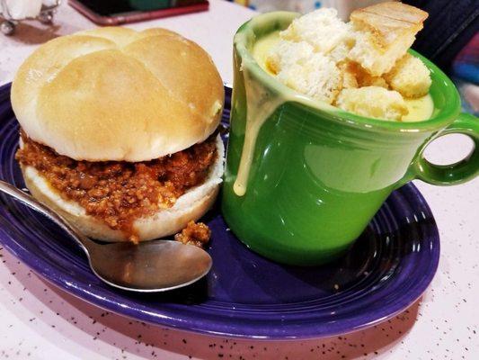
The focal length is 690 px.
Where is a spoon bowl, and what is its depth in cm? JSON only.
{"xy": [149, 265], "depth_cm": 29.5}
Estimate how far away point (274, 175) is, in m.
0.29
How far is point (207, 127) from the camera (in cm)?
32.5
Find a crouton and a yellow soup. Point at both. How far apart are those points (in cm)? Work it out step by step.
Crouton: at (306, 70), depth ≈ 27.2 cm
Yellow soup: at (412, 105), depth ≈ 28.8 cm
Gap across the image ≈ 4.8 cm
Depth gap = 28.8 - 27.2 = 1.6 cm
Straight-line distance = √(gap across the image² + depth gap²) = √(4.8² + 1.6²) = 5.1 cm
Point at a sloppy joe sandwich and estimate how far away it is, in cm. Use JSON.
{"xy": [121, 131], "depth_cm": 29.5}
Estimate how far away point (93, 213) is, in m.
0.30
